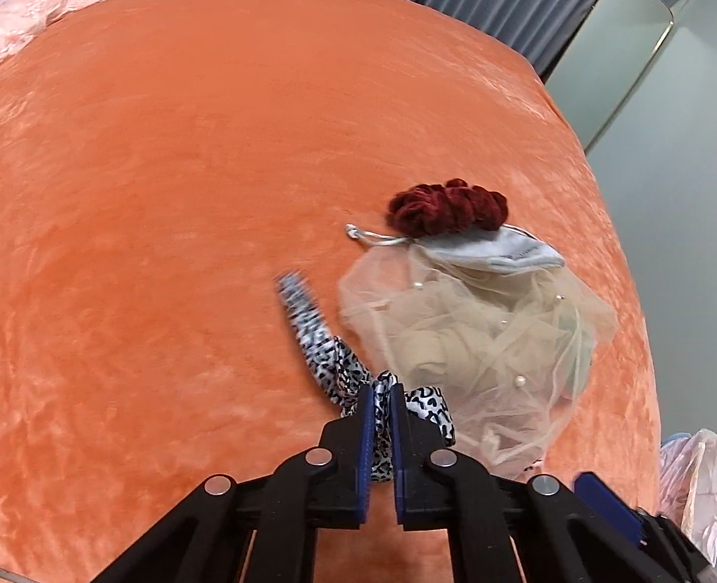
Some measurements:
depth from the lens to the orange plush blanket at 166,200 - 194 mm.
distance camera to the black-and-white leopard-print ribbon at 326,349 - 156 mm.
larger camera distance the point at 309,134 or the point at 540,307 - The point at 309,134.
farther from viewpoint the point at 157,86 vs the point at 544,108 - The point at 544,108.
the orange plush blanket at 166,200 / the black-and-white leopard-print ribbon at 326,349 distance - 154 mm.
